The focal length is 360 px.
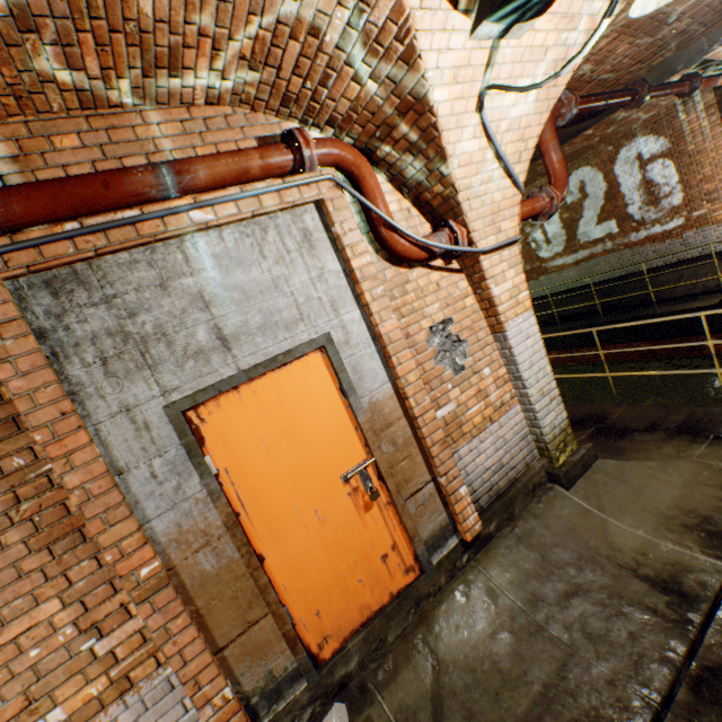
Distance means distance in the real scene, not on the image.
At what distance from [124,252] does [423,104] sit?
2242 millimetres

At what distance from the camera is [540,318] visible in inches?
497

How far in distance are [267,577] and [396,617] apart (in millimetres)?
1143

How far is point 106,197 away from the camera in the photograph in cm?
214

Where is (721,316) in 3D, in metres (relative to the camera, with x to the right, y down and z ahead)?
(7.81, -0.97, 7.82)

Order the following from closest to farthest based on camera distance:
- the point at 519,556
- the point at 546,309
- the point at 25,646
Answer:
1. the point at 25,646
2. the point at 519,556
3. the point at 546,309

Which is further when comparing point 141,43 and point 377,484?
point 377,484

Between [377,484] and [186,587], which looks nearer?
[186,587]

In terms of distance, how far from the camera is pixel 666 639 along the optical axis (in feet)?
8.03

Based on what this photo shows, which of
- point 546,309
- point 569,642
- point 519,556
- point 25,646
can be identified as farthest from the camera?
point 546,309

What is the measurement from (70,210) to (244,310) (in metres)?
1.09

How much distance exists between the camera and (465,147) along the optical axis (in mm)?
2916

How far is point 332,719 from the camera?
2.44 m

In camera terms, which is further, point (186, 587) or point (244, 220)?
point (244, 220)

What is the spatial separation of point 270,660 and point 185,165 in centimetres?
335

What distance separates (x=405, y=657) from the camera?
2.74 meters

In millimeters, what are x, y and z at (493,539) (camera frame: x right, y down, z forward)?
(1263, 1704, 3439)

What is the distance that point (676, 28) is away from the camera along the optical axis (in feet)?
14.8

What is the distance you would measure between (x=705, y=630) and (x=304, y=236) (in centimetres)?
400

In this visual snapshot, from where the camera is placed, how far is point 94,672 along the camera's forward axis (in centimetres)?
209

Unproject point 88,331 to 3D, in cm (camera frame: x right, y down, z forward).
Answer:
(-160, -18, 212)

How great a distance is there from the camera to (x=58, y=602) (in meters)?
2.04

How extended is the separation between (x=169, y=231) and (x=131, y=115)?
2.82ft
